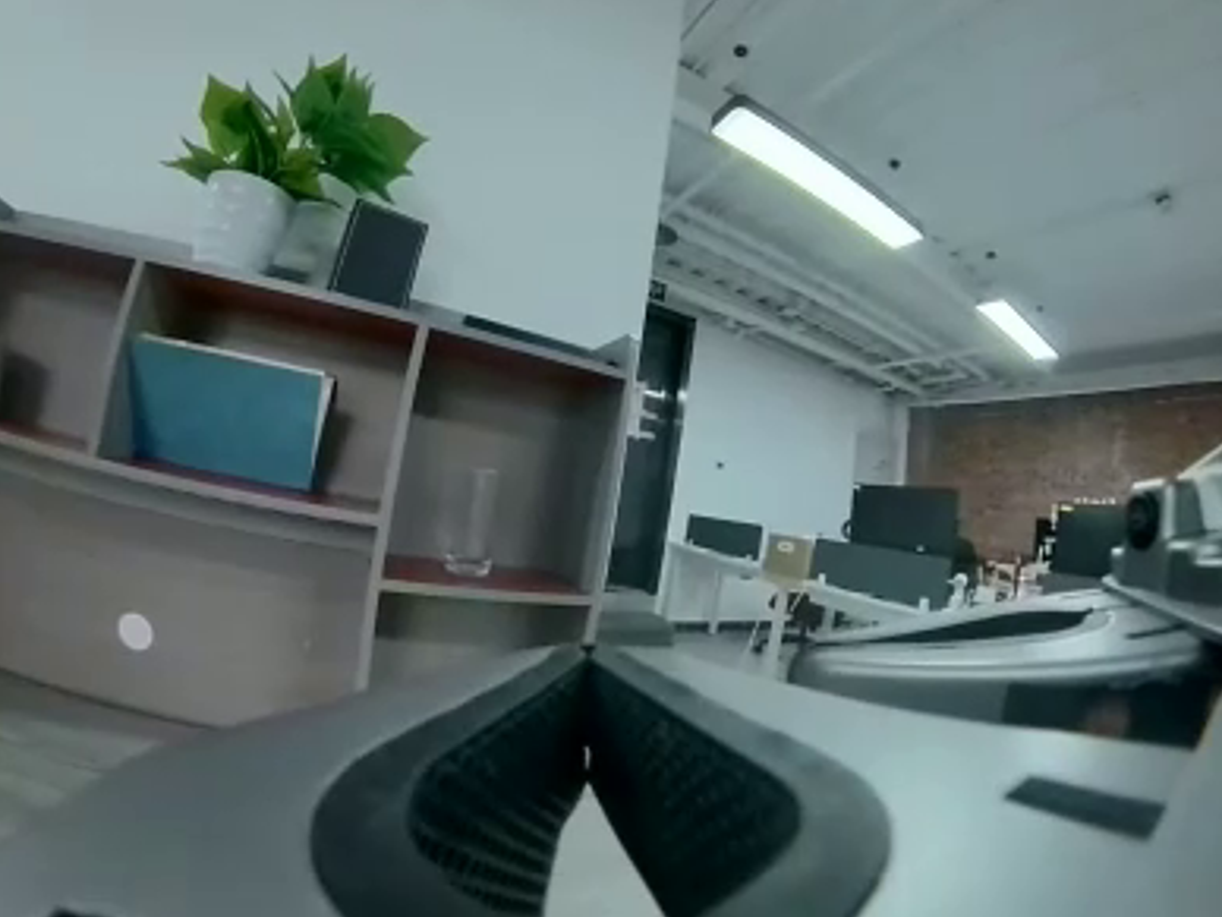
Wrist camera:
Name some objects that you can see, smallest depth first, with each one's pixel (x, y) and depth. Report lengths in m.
- green potted plant: [303, 155]; 0.442 m
- blue book: [250, 417]; 0.462 m
- gray wooden shelf: [407, 575]; 0.490 m
- gray wooden shelf: [483, 345]; 0.521 m
- clear glass cup: [470, 496]; 0.557 m
- fluorescent ceiling light: [741, 127]; 1.516 m
- black computer monitor: [911, 518]; 2.098 m
- black computer monitor: [725, 537]; 3.198 m

